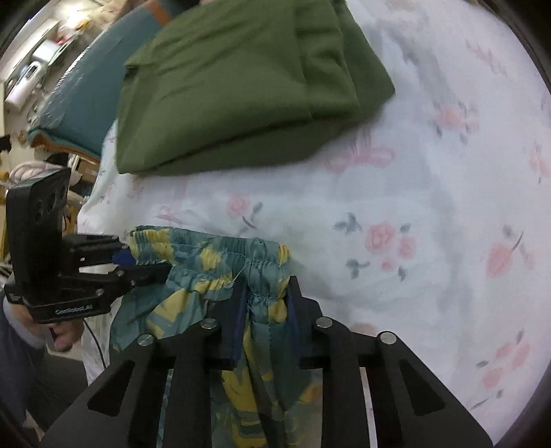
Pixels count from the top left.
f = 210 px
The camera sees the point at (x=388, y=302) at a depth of 0.09 m.
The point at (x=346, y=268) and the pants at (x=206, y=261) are 0.09 m apart.
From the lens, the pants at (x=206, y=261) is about 0.13 m away.
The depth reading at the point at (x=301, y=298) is 0.10 m.
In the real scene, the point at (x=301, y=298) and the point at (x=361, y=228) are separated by 0.05 m, point to point.
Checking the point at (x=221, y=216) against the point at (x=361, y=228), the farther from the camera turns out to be the point at (x=221, y=216).
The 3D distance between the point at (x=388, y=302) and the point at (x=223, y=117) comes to 0.14 m.
